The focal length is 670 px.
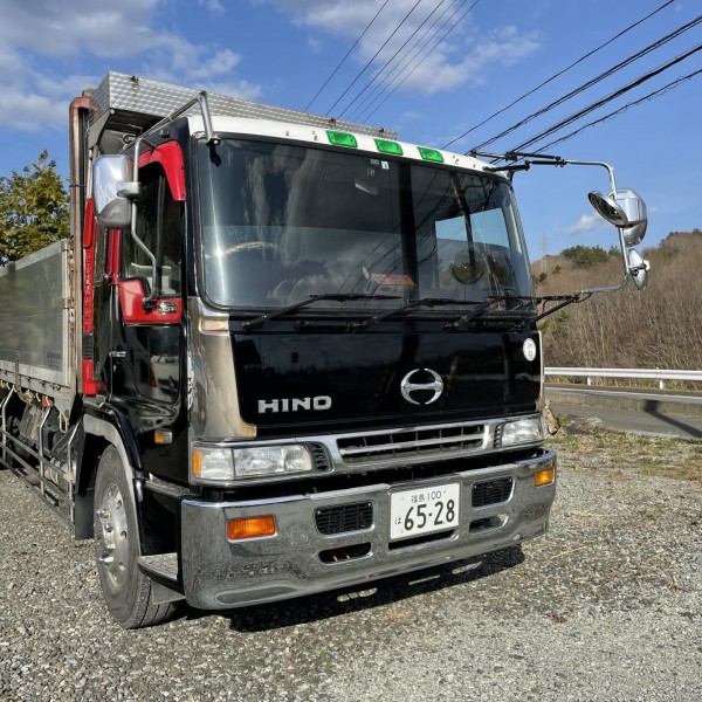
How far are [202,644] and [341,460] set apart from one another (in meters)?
1.28

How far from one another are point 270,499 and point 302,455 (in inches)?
9.1

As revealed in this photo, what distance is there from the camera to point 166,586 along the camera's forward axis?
10.2ft

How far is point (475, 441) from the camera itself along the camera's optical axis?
11.6 ft

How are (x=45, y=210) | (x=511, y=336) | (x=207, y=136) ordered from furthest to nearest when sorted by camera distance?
(x=45, y=210)
(x=511, y=336)
(x=207, y=136)

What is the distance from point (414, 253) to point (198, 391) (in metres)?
1.38

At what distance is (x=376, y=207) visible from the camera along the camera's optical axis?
3521mm

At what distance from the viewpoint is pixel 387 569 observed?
3162 mm

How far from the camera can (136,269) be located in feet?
11.4

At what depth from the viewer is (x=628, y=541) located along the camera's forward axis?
16.5ft

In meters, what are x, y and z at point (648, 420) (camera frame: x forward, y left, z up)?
(12.47, -5.54, -1.29)

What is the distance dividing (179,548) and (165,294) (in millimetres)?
1156

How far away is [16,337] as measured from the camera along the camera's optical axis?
6.45 metres

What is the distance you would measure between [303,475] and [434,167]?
1945 millimetres

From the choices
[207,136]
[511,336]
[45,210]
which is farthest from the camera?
[45,210]

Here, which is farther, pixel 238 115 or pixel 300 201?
pixel 238 115

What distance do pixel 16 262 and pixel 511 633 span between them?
217 inches

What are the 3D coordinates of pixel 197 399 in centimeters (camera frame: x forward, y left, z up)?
(289, 66, -21)

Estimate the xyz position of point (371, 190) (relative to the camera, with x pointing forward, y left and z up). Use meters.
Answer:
(3.54, -0.11, 0.85)

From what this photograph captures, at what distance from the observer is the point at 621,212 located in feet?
11.8

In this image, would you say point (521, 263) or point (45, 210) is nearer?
point (521, 263)

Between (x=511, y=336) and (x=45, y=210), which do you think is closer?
(x=511, y=336)

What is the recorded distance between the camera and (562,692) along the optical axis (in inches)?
114
